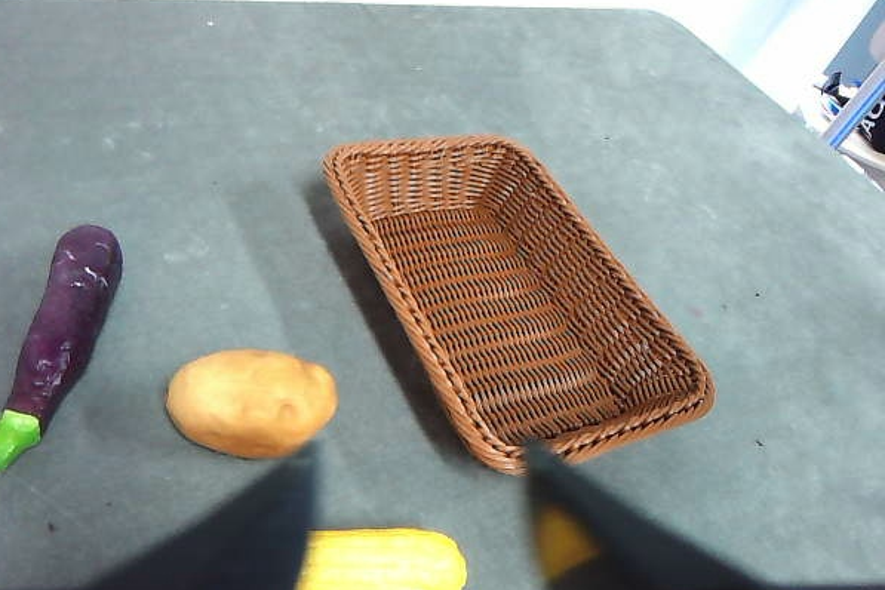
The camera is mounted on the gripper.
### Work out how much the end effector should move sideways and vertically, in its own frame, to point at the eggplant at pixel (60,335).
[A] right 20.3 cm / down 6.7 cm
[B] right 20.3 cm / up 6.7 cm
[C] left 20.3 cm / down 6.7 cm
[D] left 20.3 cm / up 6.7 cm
[C]

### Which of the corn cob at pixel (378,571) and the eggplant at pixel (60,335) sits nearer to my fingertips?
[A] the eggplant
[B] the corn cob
[B]

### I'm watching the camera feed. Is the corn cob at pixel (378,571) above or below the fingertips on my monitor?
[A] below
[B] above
[A]

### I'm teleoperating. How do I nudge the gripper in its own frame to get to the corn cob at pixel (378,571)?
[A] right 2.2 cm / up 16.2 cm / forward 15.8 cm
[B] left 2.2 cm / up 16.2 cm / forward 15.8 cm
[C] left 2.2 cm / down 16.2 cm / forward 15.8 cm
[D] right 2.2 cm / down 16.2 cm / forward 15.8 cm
[C]

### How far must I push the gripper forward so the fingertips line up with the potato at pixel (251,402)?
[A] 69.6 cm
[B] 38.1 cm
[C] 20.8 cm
[C]

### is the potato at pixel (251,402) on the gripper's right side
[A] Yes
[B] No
[B]

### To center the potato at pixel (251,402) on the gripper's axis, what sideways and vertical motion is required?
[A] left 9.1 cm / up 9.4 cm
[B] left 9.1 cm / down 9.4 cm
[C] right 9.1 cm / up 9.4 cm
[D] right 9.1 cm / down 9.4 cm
[B]

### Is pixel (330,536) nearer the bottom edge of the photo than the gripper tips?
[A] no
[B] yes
[B]

